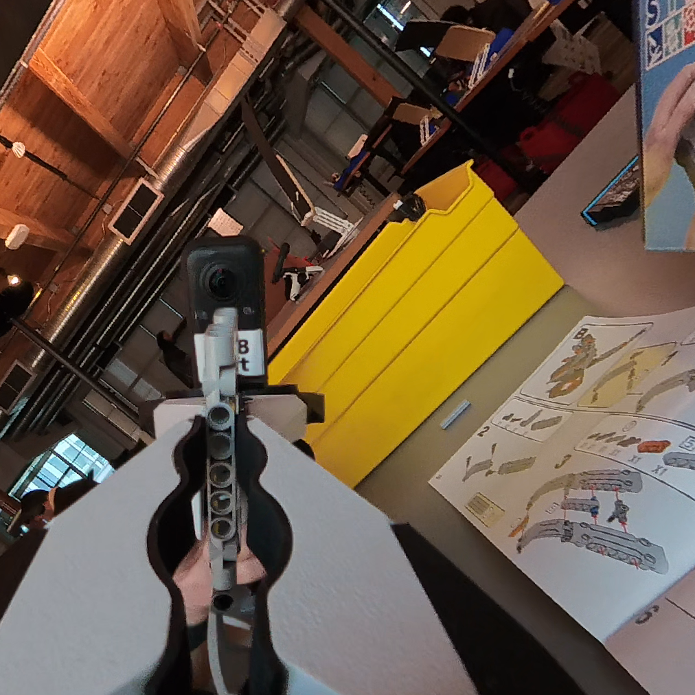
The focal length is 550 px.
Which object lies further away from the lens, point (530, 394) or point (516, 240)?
point (516, 240)

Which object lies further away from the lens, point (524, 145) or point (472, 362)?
point (524, 145)

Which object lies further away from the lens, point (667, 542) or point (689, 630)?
point (667, 542)

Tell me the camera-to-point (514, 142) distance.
about 3821 mm

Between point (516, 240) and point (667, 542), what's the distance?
about 261 mm

